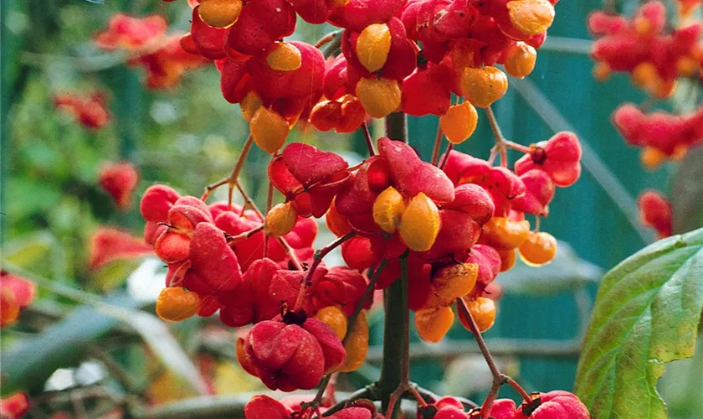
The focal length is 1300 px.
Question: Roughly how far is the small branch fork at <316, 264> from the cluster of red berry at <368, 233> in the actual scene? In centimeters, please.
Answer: Around 1.0 centimeters, point to point.

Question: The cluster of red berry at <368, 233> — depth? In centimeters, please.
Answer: I'd say 21.8 centimeters.

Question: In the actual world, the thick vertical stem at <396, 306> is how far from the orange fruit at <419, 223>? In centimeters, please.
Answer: Looks like 3.1 centimeters.

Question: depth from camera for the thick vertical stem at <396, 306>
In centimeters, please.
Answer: 23.3 centimeters, roughly.

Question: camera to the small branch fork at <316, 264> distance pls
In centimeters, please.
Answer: Looks like 21.7 centimeters.

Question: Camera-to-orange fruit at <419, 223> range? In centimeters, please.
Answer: Estimated at 20.7 centimeters.

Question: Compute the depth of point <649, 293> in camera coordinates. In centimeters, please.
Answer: Roughly 24.6 centimeters.

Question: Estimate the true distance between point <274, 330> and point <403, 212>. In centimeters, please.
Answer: It's about 2.8 centimeters.

